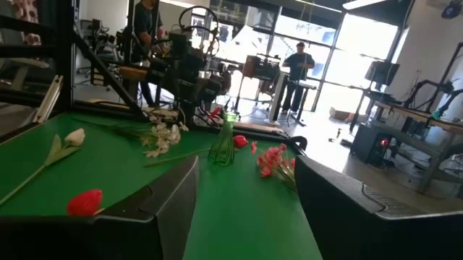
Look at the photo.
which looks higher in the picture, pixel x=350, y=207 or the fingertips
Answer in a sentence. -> In the picture, the fingertips appear higher than pixel x=350, y=207.
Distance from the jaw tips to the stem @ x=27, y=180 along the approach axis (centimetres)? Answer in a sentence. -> The approach-axis offset between the TCP and the stem @ x=27, y=180 is 23.0 centimetres.
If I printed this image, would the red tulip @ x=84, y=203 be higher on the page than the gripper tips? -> No.
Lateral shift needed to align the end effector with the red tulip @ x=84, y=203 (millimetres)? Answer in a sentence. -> Taken left-right from the claw, the red tulip @ x=84, y=203 is located 216 millimetres left.
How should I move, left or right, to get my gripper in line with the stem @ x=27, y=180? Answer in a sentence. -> For alignment with the stem @ x=27, y=180, the direction of travel is left.
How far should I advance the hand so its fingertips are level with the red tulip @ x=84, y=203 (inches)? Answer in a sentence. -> Projected onto the approach axis, the distance from the fingertips to the red tulip @ x=84, y=203 comes to 6.8 inches.
